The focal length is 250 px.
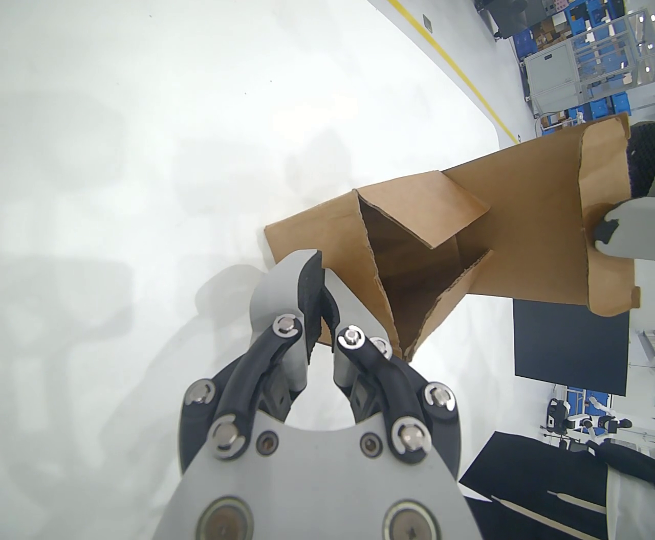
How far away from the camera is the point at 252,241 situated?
154mm

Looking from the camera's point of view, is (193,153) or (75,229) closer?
(75,229)

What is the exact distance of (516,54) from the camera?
4038mm

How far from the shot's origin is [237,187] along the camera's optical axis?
5.89 inches

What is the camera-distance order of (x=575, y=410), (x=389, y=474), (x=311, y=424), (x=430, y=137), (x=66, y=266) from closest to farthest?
1. (x=389, y=474)
2. (x=66, y=266)
3. (x=311, y=424)
4. (x=430, y=137)
5. (x=575, y=410)

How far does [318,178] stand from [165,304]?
0.449ft

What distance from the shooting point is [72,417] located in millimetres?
95

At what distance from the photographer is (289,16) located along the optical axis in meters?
0.181

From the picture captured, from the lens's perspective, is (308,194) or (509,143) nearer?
(308,194)

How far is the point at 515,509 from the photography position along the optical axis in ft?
1.602

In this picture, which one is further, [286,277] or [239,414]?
[286,277]

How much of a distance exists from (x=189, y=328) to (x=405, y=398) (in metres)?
0.111

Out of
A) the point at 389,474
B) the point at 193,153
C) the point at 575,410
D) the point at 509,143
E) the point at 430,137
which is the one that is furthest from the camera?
the point at 575,410

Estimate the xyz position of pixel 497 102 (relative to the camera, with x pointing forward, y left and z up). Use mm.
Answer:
(2895, -2236, 2164)

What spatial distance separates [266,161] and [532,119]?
6490mm

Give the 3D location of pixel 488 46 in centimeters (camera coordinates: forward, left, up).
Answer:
(292.8, -222.3, 299.0)

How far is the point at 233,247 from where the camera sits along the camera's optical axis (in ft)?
0.480

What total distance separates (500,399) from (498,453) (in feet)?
0.982

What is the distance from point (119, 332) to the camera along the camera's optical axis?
4.30 inches

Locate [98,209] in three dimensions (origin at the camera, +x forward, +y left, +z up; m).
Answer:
(0.107, 0.101, 0.029)

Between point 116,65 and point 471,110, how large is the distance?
507mm

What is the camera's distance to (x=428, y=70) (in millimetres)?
318

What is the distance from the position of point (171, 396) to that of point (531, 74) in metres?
6.599
